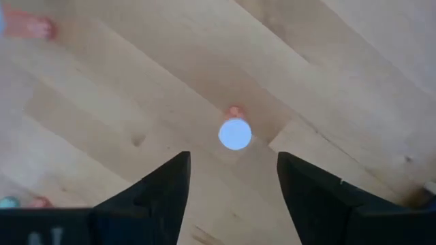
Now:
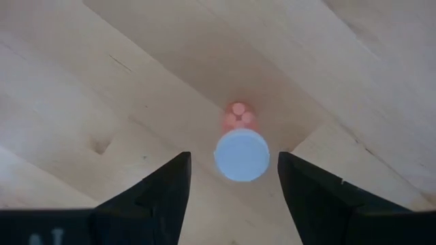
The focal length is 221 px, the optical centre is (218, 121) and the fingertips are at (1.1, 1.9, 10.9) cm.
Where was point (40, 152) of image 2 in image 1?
[93, 146]
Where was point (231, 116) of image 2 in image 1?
[229, 115]
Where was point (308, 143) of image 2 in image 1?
[284, 133]
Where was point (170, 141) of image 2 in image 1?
[187, 135]
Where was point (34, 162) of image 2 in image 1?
[88, 152]
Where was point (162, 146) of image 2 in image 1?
[181, 139]
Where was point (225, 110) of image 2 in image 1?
[224, 112]
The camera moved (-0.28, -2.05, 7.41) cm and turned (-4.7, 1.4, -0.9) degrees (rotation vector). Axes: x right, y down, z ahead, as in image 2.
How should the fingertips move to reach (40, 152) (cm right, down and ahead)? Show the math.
Same point in image 1: (93, 146)
Lens distortion: small
With the camera's turn undone = (93, 146) rotated by (4.7, -1.4, 0.9) degrees = (86, 126)
Parallax in x = 86 - 40 = 46 px
Pixels from centre = 86 - 218 = -132 px
Depth = (focal length * move right - pixels from centre * move ahead) / parallax = (221 * (-0.28) - (-132) * 7.41) / 46 = (-61.88 - (-978.12)) / 46 = 916.24 / 46 = 19.9 cm
Right of the camera ~ -16.2 cm
Down from the camera ~ 2.9 cm
From the fingertips = (right, down, depth) - fingertips = (-16.2, 2.9, 19.9) - (1.1, 1.9, 10.9) = (-17.3, 1.0, 9.0) cm
Is that point where the fingertips would close? no
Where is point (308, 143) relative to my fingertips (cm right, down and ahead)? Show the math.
Same point in image 1: (284, 133)
Lens distortion: small
With the camera's turn undone = (284, 133) rotated by (4.7, -1.4, 0.9) degrees = (278, 116)
Parallax in x = 278 - 308 = -30 px
Pixels from centre = 278 - 218 = 60 px
Depth = (focal length * move right - pixels from centre * move ahead) / parallax = (221 * (-0.28) - 60 * 7.41) / (-30) = (-61.88 - 444.6) / (-30) = -506.48 / (-30) = 16.9 cm
Right of the camera = (x - centre x) * depth / focal length = (308 - 218) * 16.9 / 221 = 6.9 cm
Down from the camera = (y - centre y) * depth / focal length = (143 - 121) * 16.9 / 221 = 1.7 cm
From the fingertips = (right, down, depth) - fingertips = (6.9, 1.7, 16.9) - (1.1, 1.9, 10.9) = (5.8, -0.2, 6.0) cm
Is that point where the fingertips would close? no
